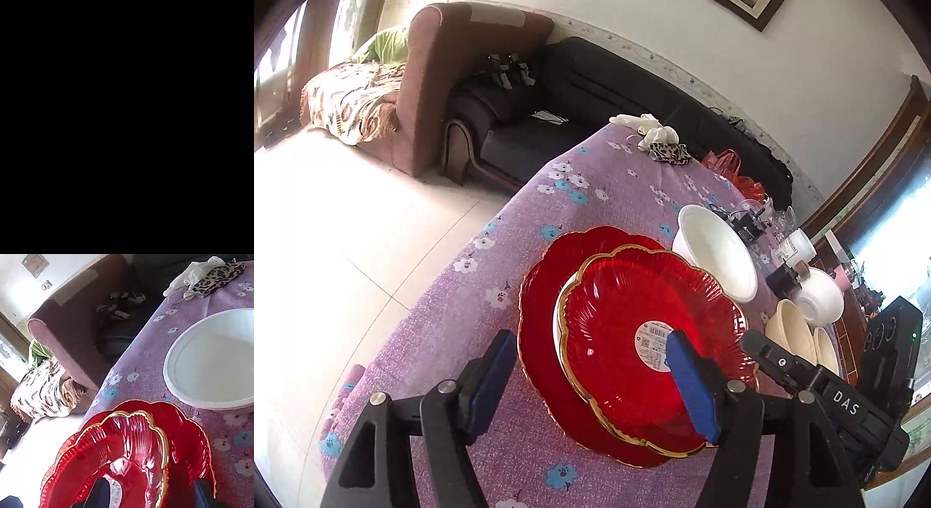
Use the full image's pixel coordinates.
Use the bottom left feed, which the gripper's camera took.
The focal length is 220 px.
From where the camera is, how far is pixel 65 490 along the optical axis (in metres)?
0.210

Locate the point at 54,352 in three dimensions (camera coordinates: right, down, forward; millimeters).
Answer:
(-452, -192, 1329)

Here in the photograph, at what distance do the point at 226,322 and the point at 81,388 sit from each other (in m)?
1.365

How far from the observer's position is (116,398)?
0.330m

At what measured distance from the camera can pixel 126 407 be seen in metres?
0.234

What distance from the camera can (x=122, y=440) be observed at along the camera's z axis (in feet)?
0.685

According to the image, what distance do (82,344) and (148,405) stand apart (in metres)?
1.179

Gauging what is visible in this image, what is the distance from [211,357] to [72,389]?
4.496 feet

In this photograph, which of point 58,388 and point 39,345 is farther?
point 39,345

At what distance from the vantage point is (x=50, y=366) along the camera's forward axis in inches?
85.65

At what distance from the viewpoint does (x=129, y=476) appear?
18.7 centimetres

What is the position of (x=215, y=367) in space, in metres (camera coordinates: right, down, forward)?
(0.108, -0.019, 0.257)

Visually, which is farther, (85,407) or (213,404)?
(85,407)

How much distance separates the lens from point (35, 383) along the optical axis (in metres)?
2.099

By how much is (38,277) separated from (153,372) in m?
2.475

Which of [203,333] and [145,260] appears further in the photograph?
[145,260]

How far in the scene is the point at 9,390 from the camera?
2.811 meters
